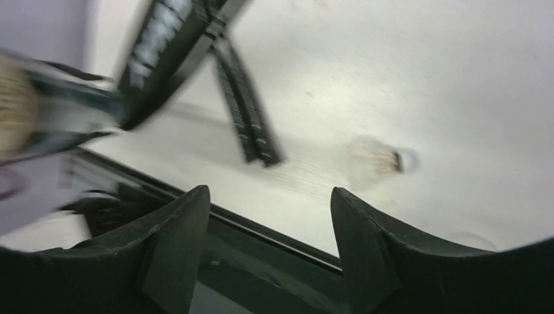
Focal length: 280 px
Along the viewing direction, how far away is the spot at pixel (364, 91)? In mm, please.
Approximately 385 millimeters.
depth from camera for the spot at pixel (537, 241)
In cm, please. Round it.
Approximately 32 centimeters.
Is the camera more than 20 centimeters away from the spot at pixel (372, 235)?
No.
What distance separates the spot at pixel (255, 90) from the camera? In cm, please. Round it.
Approximately 46 centimeters.
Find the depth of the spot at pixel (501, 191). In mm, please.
Approximately 326 millimeters.
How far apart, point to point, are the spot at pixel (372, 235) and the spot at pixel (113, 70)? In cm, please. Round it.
Approximately 67 centimeters.
